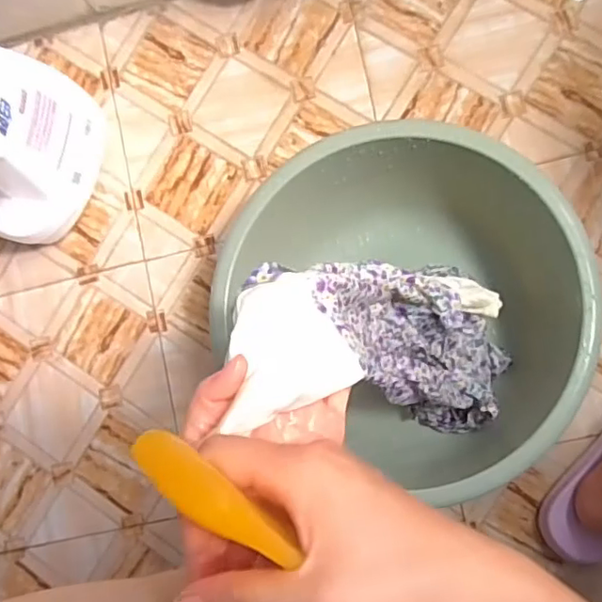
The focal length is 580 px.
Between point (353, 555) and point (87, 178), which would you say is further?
point (87, 178)

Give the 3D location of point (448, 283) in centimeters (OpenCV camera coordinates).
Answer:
(14.0, -1.5, 53.3)

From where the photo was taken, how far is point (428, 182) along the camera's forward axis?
0.620 m

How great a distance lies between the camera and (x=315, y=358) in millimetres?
343

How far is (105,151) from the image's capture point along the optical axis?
0.719m

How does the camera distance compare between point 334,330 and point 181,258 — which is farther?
point 181,258

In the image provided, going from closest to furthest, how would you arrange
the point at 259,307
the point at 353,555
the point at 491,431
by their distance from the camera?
1. the point at 353,555
2. the point at 259,307
3. the point at 491,431

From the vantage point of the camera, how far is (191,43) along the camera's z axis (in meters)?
0.719

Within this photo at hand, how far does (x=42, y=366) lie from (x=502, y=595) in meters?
0.646

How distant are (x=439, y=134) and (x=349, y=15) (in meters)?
0.249

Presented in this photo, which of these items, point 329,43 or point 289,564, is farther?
point 329,43

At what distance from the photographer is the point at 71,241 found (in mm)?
727

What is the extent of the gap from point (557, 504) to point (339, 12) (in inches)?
23.19

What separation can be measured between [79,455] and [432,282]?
0.458m

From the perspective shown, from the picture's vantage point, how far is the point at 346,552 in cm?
19.7

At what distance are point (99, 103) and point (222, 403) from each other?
0.541 meters

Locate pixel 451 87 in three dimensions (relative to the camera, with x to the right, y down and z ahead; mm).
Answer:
(170, -234, 645)

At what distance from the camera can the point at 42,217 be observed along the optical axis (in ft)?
2.227

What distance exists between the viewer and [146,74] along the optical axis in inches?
28.58

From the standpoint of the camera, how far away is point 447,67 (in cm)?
64.9

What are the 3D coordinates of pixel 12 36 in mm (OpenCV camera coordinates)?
(-333, -308, 756)

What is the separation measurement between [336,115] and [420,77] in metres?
0.102

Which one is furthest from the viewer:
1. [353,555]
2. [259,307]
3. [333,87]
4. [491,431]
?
[333,87]
